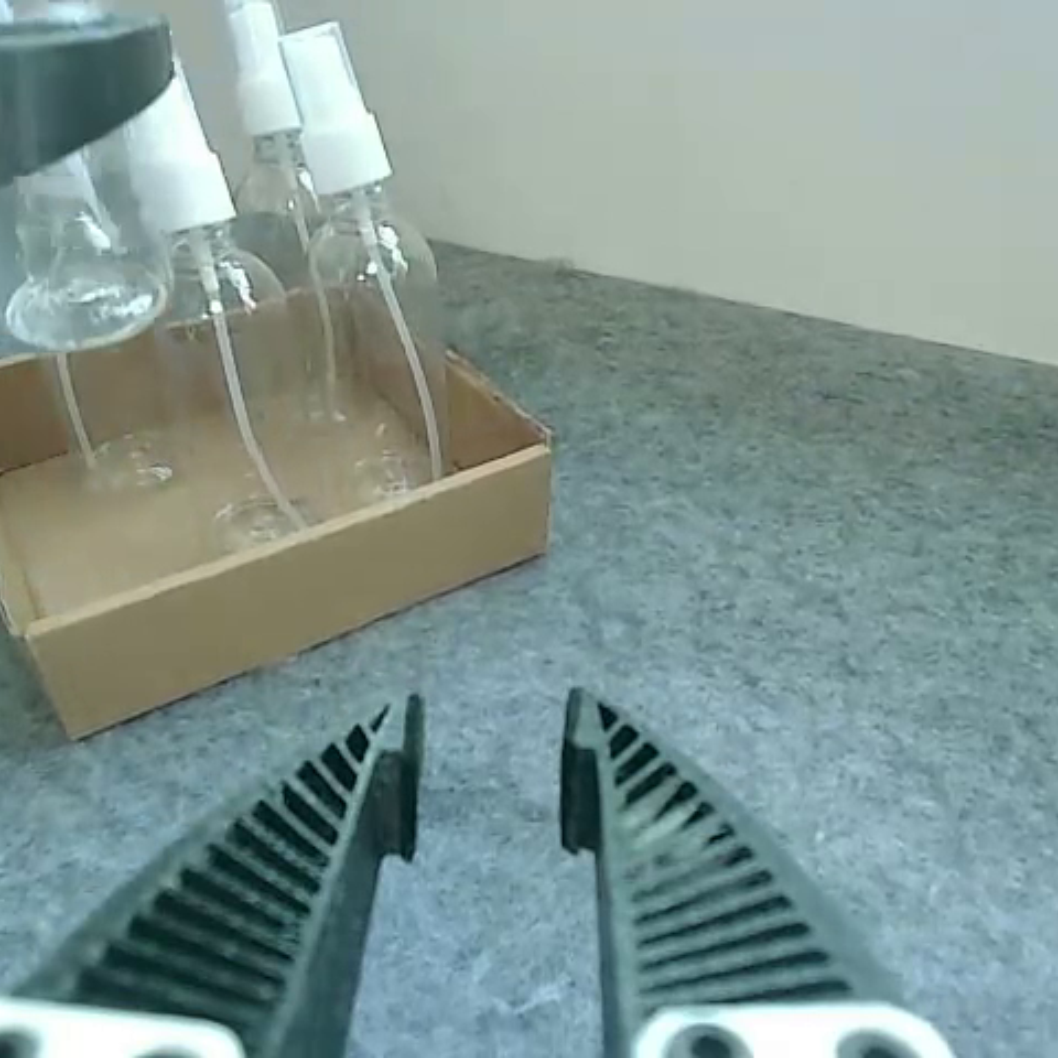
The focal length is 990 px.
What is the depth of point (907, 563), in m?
0.313
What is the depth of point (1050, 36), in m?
0.350
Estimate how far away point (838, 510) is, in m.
0.334
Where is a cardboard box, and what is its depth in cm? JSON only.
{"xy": [122, 633], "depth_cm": 25.0}
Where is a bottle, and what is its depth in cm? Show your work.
Pixel: (371, 263)
Edge pixels: (312, 270), (429, 246)
Apparent size = √((429 - 312)² + (270 - 246)²) = 119 px
Physical size ≈ 3.5 cm
Depth = focal length · physical size / apparent size = 990 · 3.5 / 119 = 29.1 cm
